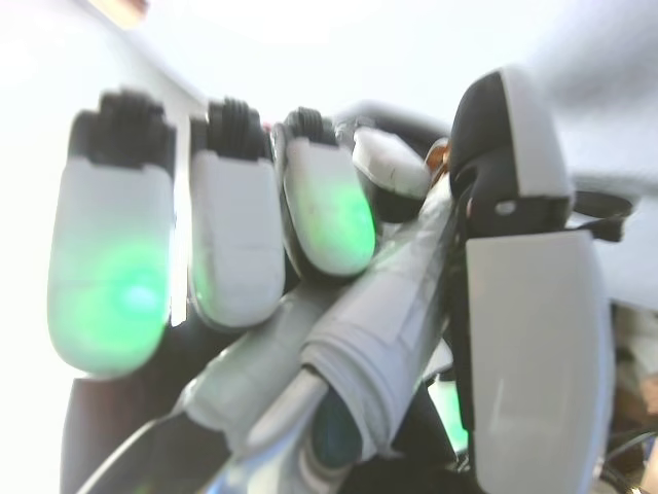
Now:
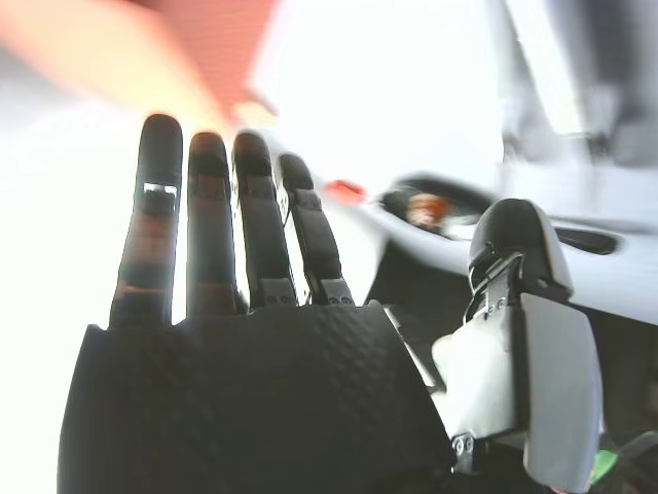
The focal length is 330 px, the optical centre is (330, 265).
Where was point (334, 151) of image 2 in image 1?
[240, 67]
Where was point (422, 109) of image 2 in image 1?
out of view
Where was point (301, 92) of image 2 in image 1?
out of view
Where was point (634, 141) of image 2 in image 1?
out of view
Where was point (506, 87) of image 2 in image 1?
out of view
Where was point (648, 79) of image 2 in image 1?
out of view
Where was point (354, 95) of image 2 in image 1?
out of view
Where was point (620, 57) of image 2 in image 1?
out of view
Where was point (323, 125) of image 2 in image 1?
[210, 14]
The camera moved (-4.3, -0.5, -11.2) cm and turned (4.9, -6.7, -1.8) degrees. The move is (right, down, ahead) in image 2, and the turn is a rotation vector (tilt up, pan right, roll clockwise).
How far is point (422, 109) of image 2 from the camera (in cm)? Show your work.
Match in image 1: out of view, so can't triangulate
Depth by eye ≈ 26.1 cm
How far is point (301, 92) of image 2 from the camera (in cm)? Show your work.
Match in image 1: out of view, so can't triangulate
Depth by eye ≈ 30.5 cm
